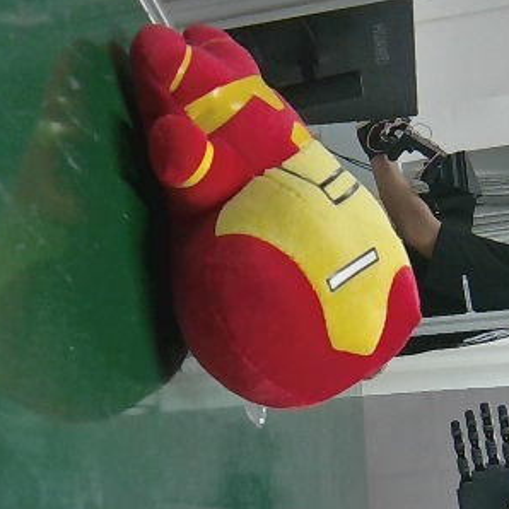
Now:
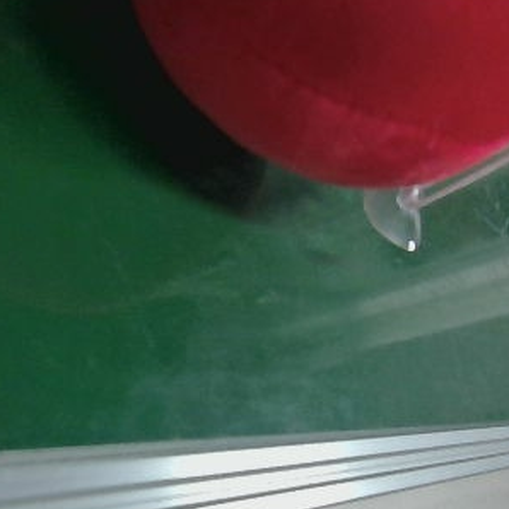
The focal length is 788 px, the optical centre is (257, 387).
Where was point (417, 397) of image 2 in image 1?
[147, 494]
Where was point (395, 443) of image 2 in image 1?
out of view
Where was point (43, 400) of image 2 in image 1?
out of view
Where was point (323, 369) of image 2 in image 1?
[83, 465]
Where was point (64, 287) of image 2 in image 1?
out of view
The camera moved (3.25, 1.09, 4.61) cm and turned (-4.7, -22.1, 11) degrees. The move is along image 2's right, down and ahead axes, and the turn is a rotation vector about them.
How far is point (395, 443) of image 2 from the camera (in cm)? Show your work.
Match in image 1: out of view, so can't triangulate
Estimated depth ≈ 27.6 cm
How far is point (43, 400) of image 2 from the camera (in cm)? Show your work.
Match in image 1: out of view, so can't triangulate
Estimated depth ≈ 15.4 cm
